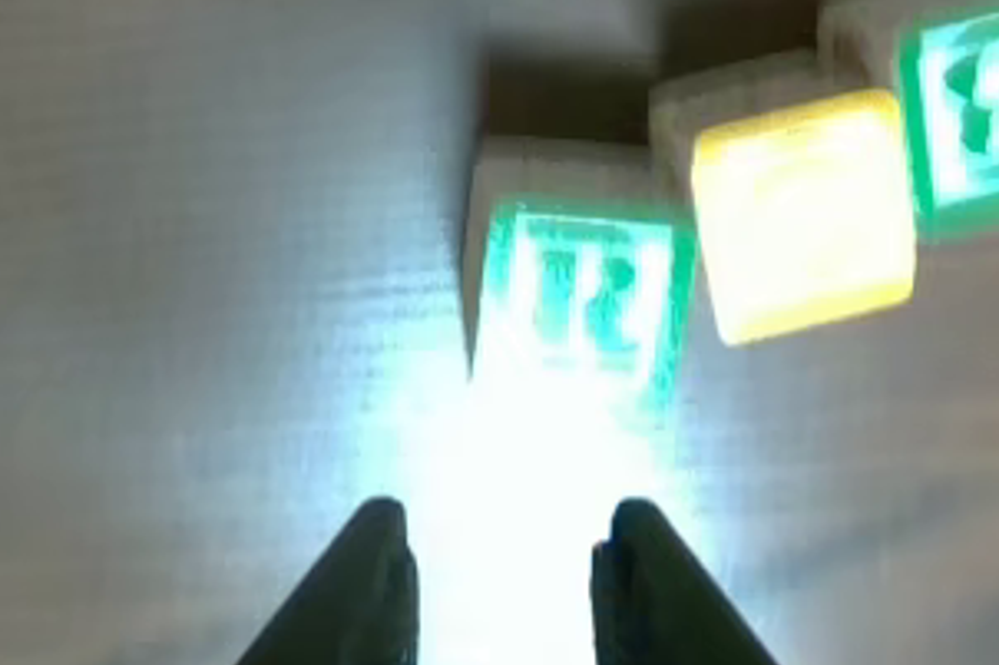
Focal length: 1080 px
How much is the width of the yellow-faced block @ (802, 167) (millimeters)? roughly 30 millimeters
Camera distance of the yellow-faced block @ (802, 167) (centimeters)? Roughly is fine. roughly 15 centimeters
